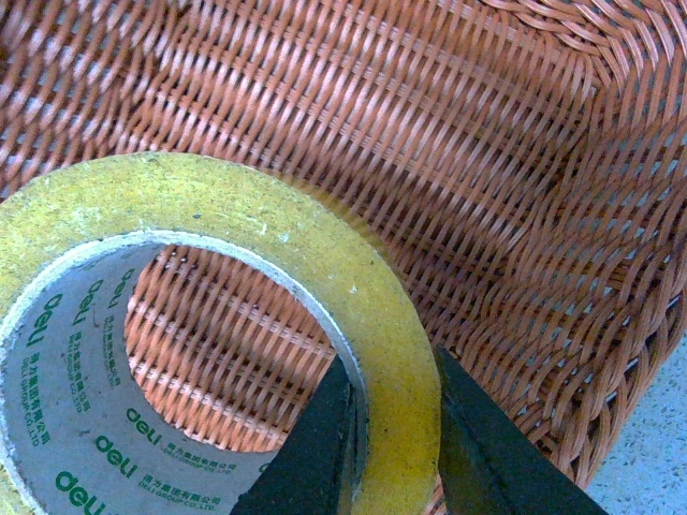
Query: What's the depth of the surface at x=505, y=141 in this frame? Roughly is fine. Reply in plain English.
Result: The depth of the surface at x=505, y=141 is 18 centimeters.
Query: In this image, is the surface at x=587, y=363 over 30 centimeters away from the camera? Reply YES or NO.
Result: NO
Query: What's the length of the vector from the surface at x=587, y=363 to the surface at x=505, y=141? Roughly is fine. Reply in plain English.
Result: The distance separating the surface at x=587, y=363 and the surface at x=505, y=141 is roughly 9 centimeters.
